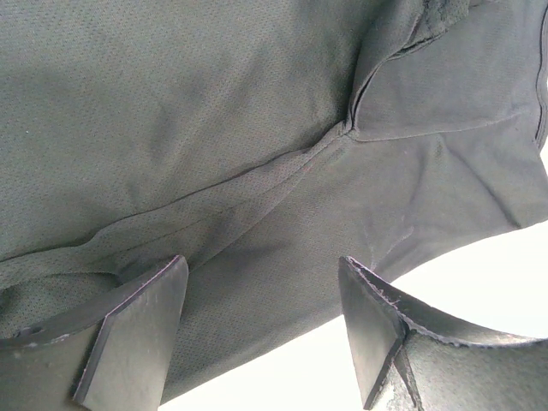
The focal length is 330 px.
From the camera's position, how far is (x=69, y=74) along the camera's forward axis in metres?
0.116

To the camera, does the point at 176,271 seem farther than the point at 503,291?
No

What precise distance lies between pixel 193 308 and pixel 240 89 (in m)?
0.105

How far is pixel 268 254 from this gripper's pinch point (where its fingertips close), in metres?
0.026

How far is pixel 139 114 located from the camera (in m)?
0.130

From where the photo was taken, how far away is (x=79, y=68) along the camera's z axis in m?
0.117

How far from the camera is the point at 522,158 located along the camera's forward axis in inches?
10.86

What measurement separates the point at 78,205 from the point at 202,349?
0.301 feet

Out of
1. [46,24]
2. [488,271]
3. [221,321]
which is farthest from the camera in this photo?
[488,271]

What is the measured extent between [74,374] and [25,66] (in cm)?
10.2

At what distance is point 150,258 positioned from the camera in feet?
0.477

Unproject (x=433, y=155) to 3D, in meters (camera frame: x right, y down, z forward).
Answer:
(0.102, -0.035, 0.220)

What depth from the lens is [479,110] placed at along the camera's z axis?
233 millimetres

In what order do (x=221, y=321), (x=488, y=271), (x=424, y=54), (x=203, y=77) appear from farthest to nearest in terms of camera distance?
(x=488, y=271) → (x=424, y=54) → (x=221, y=321) → (x=203, y=77)

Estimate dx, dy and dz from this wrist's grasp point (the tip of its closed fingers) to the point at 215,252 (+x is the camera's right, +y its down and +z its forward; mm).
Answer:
(-22, -3, 11)

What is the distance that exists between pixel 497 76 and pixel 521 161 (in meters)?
0.084

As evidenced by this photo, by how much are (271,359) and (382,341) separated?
121 mm

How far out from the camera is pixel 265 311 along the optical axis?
0.182 metres

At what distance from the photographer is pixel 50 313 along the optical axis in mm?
131

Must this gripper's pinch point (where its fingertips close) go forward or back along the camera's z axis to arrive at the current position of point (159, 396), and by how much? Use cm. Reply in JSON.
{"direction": "back", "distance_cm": 3.4}

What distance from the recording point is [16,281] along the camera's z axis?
12.3 centimetres

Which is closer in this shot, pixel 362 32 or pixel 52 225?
pixel 52 225

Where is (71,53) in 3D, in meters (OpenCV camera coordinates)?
(-0.073, -0.054, 0.115)

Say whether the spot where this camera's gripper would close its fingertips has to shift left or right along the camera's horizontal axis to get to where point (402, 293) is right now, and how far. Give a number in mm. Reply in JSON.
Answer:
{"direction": "right", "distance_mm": 45}

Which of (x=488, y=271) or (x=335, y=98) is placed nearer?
(x=335, y=98)

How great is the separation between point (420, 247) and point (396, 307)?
0.539ft

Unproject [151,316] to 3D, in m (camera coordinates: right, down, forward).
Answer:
(-0.041, 0.035, 0.107)
